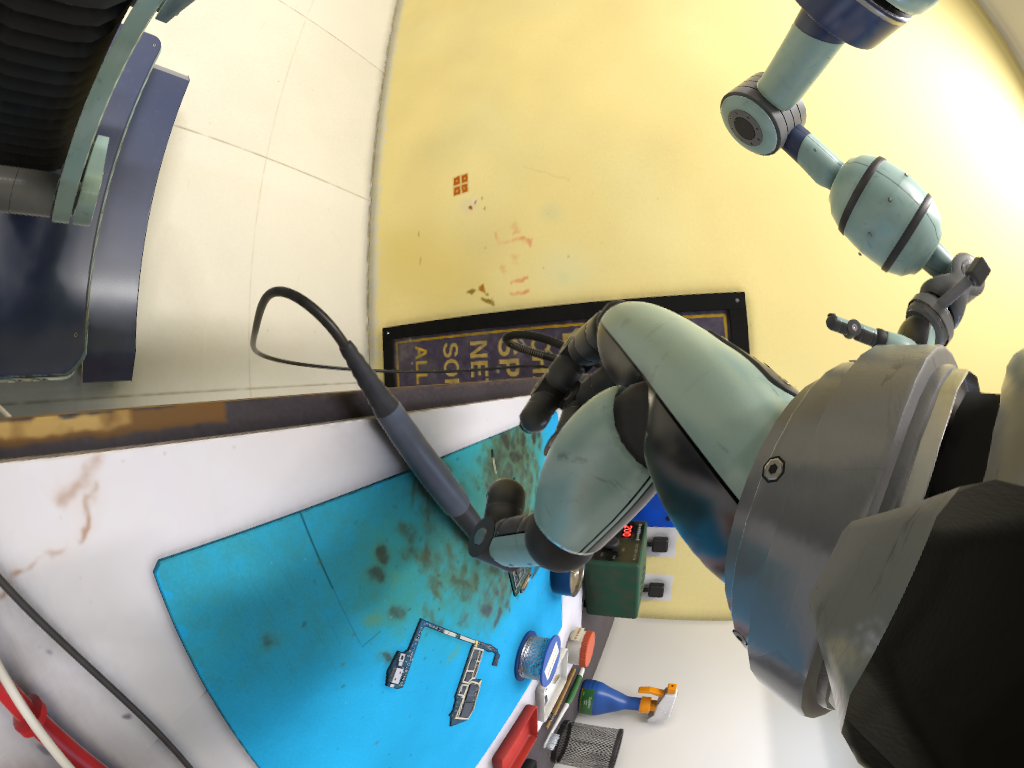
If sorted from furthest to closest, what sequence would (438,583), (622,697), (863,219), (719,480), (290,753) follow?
1. (622,697)
2. (863,219)
3. (438,583)
4. (290,753)
5. (719,480)

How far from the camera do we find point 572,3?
2.781 ft

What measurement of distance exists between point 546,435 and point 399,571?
21.9 cm

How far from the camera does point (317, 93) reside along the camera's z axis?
89.3cm

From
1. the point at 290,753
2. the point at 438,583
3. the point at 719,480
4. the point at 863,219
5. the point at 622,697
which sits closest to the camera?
the point at 719,480

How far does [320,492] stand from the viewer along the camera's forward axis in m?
0.135

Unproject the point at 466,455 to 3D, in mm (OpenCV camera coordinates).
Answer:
(-27, 43, 232)

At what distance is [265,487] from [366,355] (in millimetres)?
1133

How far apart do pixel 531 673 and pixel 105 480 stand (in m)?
0.338

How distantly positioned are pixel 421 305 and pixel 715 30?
1216 millimetres

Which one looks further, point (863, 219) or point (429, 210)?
point (429, 210)

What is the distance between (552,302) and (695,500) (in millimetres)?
904

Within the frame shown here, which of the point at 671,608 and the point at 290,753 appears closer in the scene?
the point at 290,753

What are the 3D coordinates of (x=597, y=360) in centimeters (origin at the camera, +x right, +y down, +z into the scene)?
(3.7, -1.0, 16.5)

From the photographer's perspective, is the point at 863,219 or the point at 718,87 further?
the point at 718,87

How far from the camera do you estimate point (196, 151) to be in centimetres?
59.0

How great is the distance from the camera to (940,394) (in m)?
0.028

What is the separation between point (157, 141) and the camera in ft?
1.361

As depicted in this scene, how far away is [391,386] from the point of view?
3.690 ft

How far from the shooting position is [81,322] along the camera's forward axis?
317 millimetres

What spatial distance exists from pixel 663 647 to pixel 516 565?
0.890 m

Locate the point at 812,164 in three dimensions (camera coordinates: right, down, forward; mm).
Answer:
(357, -261, 320)

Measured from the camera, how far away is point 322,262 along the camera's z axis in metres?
1.001
